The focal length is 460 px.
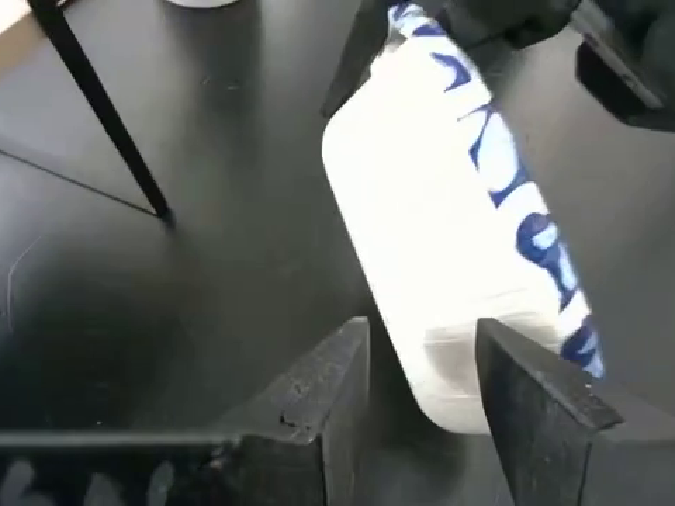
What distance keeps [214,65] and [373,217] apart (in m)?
0.308

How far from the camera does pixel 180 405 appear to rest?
262mm

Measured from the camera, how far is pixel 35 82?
0.383 meters

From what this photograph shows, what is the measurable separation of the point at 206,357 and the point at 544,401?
0.238 m

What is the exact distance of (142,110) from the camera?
0.371 meters

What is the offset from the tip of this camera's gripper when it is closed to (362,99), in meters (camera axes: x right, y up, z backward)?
(-0.013, 0.070, -0.039)

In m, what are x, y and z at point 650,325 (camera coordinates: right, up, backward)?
(0.212, -0.049, -0.288)

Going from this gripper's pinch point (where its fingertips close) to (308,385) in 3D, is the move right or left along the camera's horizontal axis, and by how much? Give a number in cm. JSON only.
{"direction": "left", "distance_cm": 2.5}

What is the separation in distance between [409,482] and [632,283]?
20.8 centimetres

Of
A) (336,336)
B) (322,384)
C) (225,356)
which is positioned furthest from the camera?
(225,356)

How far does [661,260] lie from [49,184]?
1.447ft

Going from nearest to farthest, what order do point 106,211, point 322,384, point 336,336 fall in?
point 322,384 → point 336,336 → point 106,211

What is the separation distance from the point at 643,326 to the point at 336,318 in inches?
8.13

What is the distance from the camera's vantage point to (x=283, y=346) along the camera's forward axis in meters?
0.279

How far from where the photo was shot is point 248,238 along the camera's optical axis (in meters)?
0.316

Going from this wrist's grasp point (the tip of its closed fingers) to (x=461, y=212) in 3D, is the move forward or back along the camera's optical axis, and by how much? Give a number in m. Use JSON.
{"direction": "forward", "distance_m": 0.020}

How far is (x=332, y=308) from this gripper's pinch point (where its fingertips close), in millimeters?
185

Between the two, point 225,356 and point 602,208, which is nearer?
point 225,356

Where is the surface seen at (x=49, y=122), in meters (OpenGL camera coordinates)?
(-0.214, 0.097, -0.362)

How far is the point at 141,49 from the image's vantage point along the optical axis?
0.404 metres

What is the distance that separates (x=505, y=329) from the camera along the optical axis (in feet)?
0.309

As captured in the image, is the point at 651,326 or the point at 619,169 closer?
the point at 651,326

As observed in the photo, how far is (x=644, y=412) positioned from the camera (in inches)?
2.30

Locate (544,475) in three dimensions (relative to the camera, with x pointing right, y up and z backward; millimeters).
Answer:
(32, -35, -68)

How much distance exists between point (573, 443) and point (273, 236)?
0.271 meters

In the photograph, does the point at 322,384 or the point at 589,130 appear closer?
the point at 322,384

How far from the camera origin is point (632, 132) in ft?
1.231
